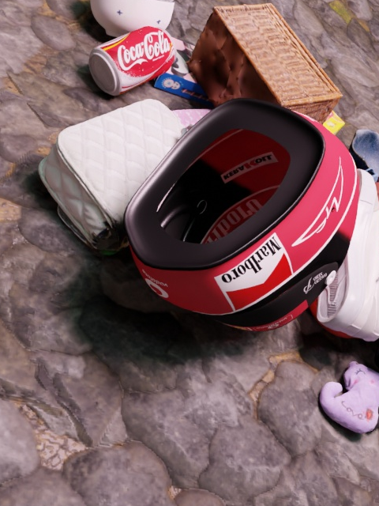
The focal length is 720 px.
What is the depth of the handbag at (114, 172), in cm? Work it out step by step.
Opposite edges: (155, 99), (83, 243)
Actual size ≈ 18.6 cm
Size in the image = √((155 − 83)² + (243 − 99)²) = 161 px
Depth = focal length × actual size / size in the image = 720 × 18.6 / 161 = 83.2 cm
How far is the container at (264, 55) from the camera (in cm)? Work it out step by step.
Opposite edges: (191, 72), (326, 73)
Actual size ≈ 18.7 cm
Size in the image = √((326 − 191)² + (73 − 72)²) = 135 px
Depth = focal length × actual size / size in the image = 720 × 18.7 / 135 = 99.7 cm
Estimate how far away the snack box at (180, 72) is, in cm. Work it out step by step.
Opposite edges: (153, 81), (211, 105)
Actual size ≈ 9.3 cm
Size in the image = √((211 − 153)² + (105 − 81)²) = 63 px
Depth = focal length × actual size / size in the image = 720 × 9.3 / 63 = 106.3 cm
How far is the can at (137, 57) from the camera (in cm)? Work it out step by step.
Opposite edges: (92, 77), (173, 42)
Actual size ≈ 11.6 cm
Size in the image = √((173 − 92)² + (77 − 42)²) = 88 px
Depth = focal length × actual size / size in the image = 720 × 11.6 / 88 = 94.9 cm
